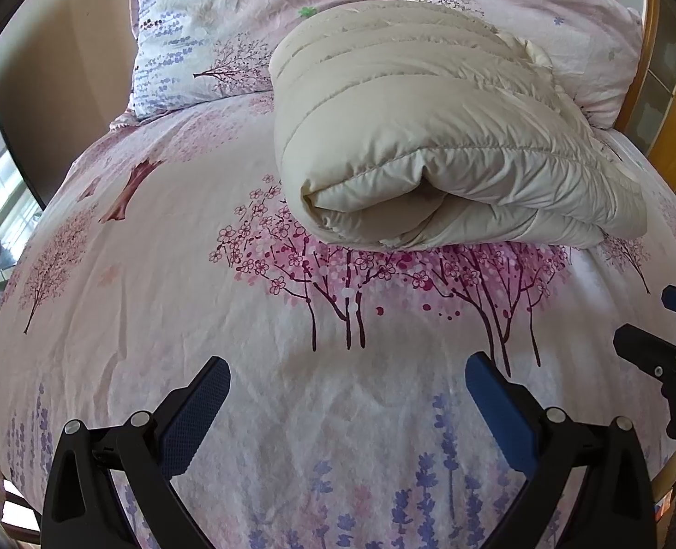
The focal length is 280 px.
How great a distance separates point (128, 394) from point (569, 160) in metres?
0.248

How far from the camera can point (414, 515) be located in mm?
82

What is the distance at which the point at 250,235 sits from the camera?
6.69 inches

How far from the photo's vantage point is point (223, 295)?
146mm

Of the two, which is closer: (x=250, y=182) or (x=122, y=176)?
(x=250, y=182)

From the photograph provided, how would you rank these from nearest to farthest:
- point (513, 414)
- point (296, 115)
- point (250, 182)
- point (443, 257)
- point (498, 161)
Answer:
point (513, 414) < point (498, 161) < point (296, 115) < point (443, 257) < point (250, 182)

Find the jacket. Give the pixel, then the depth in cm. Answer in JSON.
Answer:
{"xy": [422, 132], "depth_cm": 8.4}

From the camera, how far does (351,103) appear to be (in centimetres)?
9.5

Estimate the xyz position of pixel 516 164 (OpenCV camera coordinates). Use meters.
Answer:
(0.070, -0.044, 0.090)

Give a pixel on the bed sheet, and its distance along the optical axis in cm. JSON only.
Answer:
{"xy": [164, 299], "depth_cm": 14.5}

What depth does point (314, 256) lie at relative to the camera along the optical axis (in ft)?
0.522

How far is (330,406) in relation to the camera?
0.369 ft

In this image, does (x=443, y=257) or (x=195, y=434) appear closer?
(x=195, y=434)

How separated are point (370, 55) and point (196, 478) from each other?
0.691 feet

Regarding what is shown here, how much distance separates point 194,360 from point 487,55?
0.229 meters

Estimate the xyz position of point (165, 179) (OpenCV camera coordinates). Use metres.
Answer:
(-0.160, -0.087, 0.218)

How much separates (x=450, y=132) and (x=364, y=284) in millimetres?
88

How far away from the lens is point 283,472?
3.75 inches

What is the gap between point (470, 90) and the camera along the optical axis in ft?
0.297
